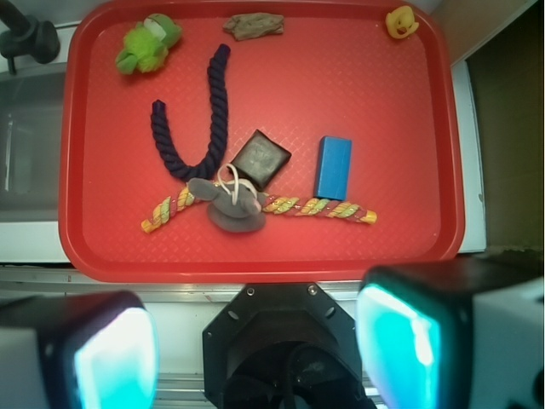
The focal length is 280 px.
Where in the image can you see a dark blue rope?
(216, 111)

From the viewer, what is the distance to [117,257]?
281 mm

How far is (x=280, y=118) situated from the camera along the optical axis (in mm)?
291

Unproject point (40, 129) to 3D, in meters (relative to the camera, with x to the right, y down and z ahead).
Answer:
(-0.239, -0.086, 0.290)

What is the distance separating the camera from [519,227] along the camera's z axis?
252 millimetres

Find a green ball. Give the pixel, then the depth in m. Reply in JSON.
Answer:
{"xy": [146, 44], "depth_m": 0.264}

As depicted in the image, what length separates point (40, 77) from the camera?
0.963ft

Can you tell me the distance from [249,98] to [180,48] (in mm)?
95

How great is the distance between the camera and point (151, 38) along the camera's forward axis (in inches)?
10.43

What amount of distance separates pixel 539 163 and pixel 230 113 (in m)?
0.29

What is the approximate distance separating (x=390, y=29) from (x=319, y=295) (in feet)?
0.94

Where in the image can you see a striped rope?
(319, 207)

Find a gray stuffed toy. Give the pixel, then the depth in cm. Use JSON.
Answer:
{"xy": [230, 205], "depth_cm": 24.0}

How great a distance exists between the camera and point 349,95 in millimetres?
293

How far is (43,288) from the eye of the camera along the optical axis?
0.921 feet

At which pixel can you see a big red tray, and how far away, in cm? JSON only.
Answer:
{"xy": [94, 247], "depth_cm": 28.2}

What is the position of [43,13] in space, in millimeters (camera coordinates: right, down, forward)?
(-248, -224, 285)

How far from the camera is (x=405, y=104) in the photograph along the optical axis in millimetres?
294

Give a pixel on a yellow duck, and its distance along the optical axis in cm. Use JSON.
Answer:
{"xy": [401, 21], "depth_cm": 27.5}

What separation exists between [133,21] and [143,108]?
10.6 centimetres
